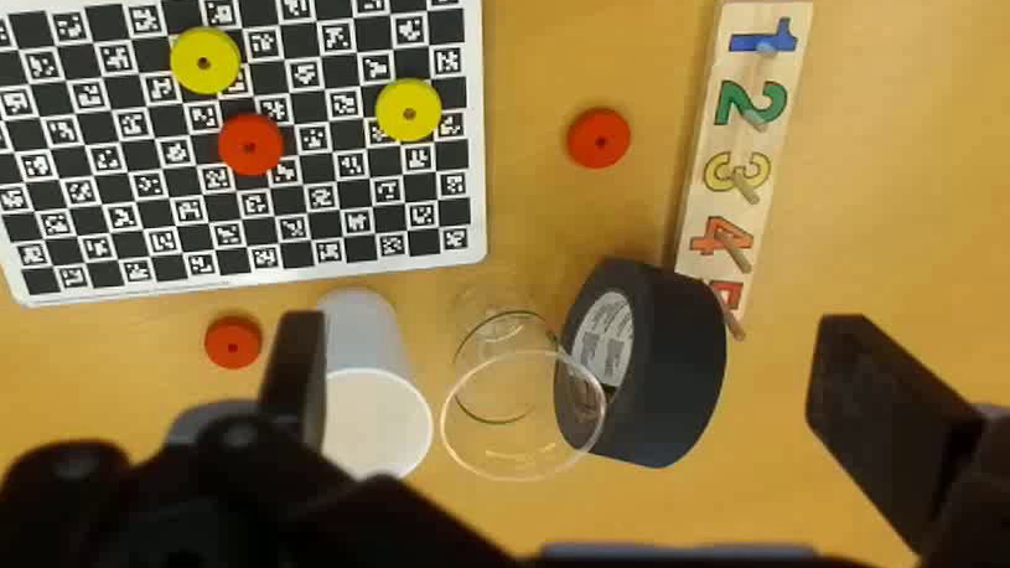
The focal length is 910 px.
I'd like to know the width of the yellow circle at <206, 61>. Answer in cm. 3.7
